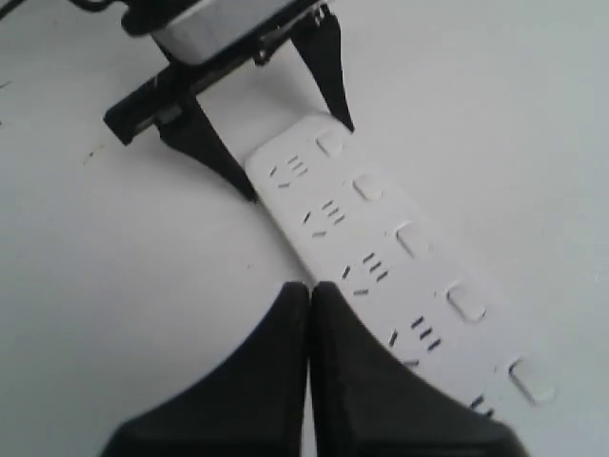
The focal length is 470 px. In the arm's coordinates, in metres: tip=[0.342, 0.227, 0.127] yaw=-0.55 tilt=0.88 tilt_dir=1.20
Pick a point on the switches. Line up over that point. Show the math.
Switches: pixel (411, 239)
Going straight down, the gripper lands at: (357, 408)
Error right in the image: about 0.036 m
Error up in the image: about 0.082 m
Image right, in the arm's axes = (cos(yaw), sin(yaw)) = (cos(-0.55), sin(-0.55)) = (0.853, -0.523)
Image up, in the arm's axes = (-sin(yaw), cos(yaw)) = (0.523, 0.853)
Move = error right * image right + error up * image up = 0.036 * (0.853, -0.523) + 0.082 * (0.523, 0.853) = (0.074, 0.051) m
Target = tip + move = (0.342, 0.227) + (0.074, 0.051) = (0.416, 0.278) m
Length of the move = sqrt(0.074^2 + 0.051^2) = 0.090 m
Lined up before the move (within 0.02 m)? 0.090 >= 0.02, so no
